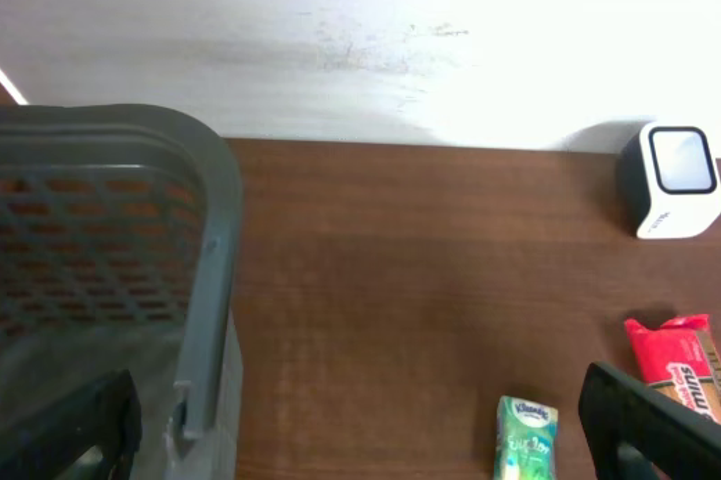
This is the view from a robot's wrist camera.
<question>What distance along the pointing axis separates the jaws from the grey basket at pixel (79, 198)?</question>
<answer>Roughly 190 mm ahead of the tips.</answer>
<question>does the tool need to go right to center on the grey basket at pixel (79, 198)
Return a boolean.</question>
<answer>False</answer>
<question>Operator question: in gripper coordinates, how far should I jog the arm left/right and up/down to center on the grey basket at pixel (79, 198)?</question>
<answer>The gripper should go 177 mm to the left and 32 mm down.</answer>
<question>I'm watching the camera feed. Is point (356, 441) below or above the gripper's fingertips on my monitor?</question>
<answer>In the photo, point (356, 441) is below the gripper's fingertips.</answer>
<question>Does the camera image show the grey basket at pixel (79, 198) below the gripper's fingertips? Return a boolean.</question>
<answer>False.</answer>
